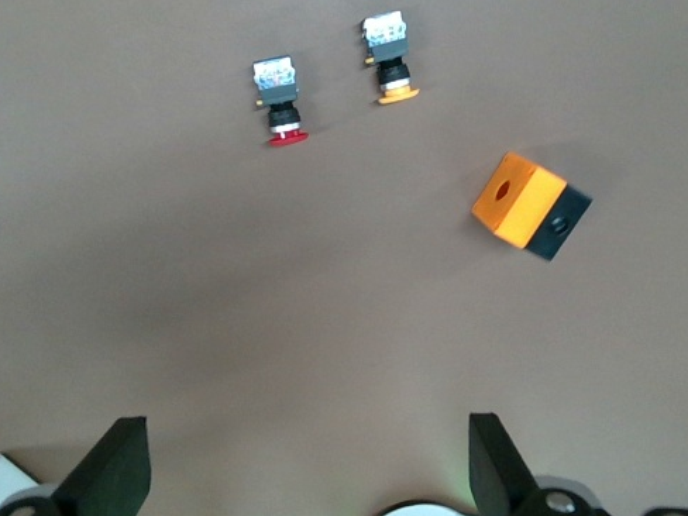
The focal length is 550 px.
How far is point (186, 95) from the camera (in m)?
0.51
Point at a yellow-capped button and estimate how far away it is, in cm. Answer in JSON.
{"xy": [389, 57], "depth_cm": 48.9}
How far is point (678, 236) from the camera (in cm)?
60.3
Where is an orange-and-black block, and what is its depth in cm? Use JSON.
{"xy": [530, 206], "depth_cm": 49.3}
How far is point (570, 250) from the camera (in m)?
0.60
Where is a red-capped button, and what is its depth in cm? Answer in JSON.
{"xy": [281, 100], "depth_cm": 49.1}
